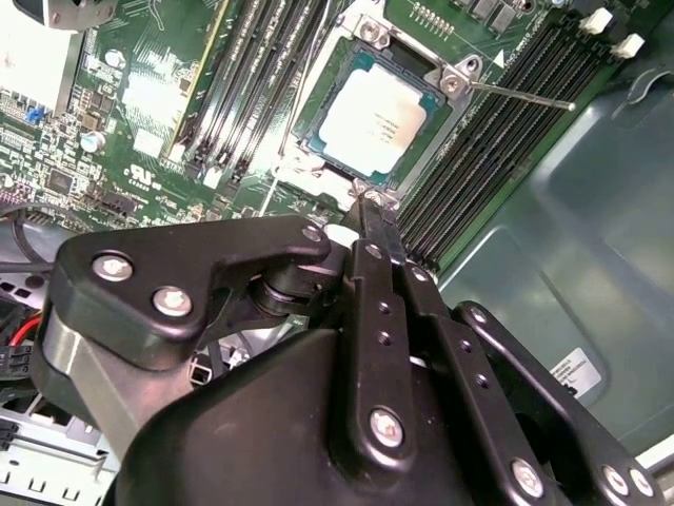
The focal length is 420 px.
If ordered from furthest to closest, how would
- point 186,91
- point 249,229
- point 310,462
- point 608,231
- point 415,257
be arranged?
point 415,257
point 186,91
point 608,231
point 249,229
point 310,462

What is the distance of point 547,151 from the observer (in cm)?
22.0

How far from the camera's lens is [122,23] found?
0.613ft

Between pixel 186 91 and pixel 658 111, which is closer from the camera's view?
pixel 658 111

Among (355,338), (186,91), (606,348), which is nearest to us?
(355,338)

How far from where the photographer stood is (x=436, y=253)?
0.25 meters

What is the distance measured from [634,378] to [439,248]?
127 millimetres

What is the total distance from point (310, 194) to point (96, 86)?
0.387 ft

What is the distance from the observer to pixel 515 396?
10.4cm

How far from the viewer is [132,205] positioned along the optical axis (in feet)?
0.77

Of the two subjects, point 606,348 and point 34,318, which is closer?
point 606,348

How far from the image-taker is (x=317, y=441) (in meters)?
0.06

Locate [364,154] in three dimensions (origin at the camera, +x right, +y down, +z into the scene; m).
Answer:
(0.015, -0.049, 0.213)

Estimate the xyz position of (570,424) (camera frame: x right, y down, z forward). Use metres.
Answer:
(0.052, 0.038, 0.091)

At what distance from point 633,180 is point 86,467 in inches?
12.11

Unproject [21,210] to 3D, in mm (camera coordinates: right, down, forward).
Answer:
(-177, -23, 231)

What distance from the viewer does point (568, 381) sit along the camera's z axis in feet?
0.51

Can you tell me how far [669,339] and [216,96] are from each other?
206 millimetres

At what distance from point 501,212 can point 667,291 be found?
10.5 centimetres

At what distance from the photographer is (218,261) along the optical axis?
0.283 ft

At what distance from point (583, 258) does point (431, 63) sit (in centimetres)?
11.2

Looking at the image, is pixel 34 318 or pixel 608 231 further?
pixel 34 318

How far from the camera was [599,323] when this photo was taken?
0.507ft
